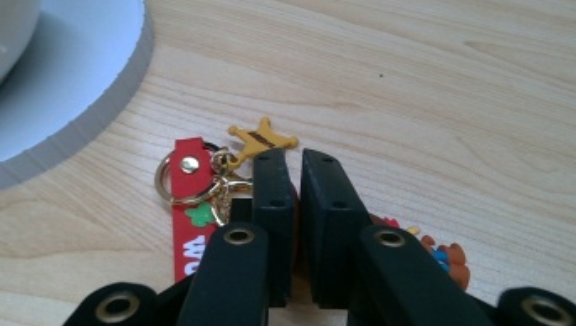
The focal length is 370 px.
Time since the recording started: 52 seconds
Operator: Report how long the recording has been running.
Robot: 52 seconds
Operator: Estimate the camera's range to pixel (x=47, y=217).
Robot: 137mm
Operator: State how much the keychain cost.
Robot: I can't tell the keychain's price from the photo.
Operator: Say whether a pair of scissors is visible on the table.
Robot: No, there are no scissors in view.
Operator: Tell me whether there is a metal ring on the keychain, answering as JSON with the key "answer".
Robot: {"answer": "yes"}
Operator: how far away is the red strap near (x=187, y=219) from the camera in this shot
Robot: 134mm
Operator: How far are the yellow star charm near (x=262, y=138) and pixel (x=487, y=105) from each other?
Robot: 106mm
